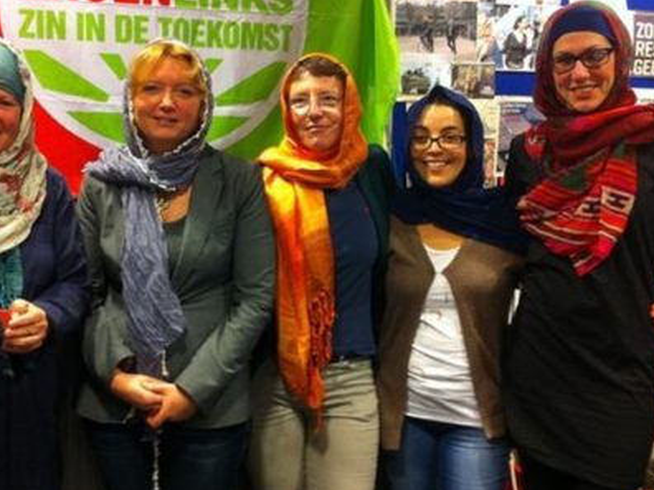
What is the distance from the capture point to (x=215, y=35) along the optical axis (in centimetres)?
190

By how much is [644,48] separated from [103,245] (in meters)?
1.72

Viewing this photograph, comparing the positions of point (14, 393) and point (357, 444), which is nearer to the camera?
point (14, 393)

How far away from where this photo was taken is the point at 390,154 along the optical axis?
82.2 inches

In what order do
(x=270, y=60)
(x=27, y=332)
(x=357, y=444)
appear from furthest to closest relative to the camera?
(x=270, y=60)
(x=357, y=444)
(x=27, y=332)

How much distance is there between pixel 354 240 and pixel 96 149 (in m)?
0.72

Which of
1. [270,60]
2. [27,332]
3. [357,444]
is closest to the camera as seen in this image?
[27,332]

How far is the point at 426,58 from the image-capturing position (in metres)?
2.10

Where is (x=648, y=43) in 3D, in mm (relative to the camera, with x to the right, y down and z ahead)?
(955, -601, 2307)

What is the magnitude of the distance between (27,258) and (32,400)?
27cm

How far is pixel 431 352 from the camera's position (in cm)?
161

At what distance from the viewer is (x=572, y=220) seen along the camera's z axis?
4.85 ft

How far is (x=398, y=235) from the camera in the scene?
5.48 feet

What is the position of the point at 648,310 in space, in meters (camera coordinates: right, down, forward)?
(0.61, 0.12, 1.47)

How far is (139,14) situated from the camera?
1.84m

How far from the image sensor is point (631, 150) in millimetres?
1452

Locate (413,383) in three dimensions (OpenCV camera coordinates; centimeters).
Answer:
(18, 30, 163)

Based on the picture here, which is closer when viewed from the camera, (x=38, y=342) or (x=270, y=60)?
(x=38, y=342)

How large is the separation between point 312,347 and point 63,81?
2.94 ft

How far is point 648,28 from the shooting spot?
2.30 meters

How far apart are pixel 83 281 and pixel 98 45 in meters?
0.69

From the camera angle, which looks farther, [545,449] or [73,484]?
[73,484]

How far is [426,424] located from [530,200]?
0.53 meters
